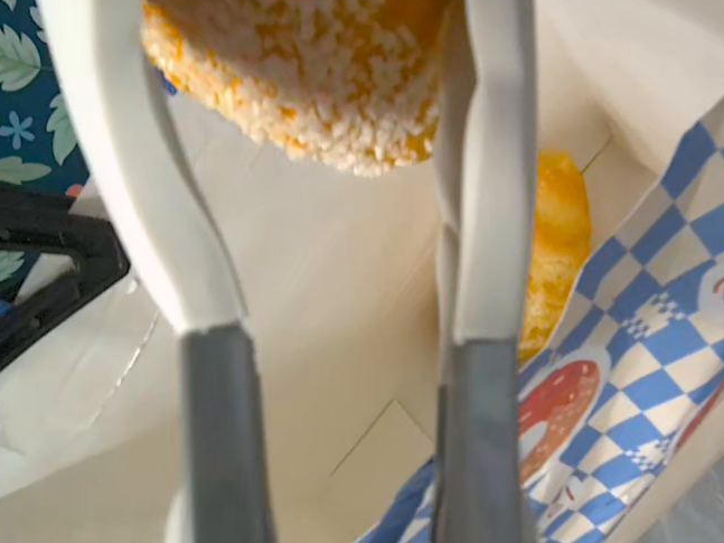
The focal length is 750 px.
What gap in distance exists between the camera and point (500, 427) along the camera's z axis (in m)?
0.073

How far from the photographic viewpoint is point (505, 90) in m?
0.084

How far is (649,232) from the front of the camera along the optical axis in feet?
0.493

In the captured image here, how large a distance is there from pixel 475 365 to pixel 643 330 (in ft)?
0.378

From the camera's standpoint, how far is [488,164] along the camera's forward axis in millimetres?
81

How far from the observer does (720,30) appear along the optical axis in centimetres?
14.1

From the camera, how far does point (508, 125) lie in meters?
0.083

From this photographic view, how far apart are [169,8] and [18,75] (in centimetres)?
58.7

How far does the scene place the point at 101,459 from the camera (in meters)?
0.267

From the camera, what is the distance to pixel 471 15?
3.45 inches

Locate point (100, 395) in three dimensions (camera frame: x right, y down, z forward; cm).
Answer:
(-9.0, 4.1, 25.7)

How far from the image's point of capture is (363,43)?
0.110 m

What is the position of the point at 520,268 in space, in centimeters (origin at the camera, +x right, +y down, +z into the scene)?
(1.7, 0.0, 7.9)

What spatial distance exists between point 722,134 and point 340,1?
77 millimetres

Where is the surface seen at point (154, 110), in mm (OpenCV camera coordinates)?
(-21, -15, 78)
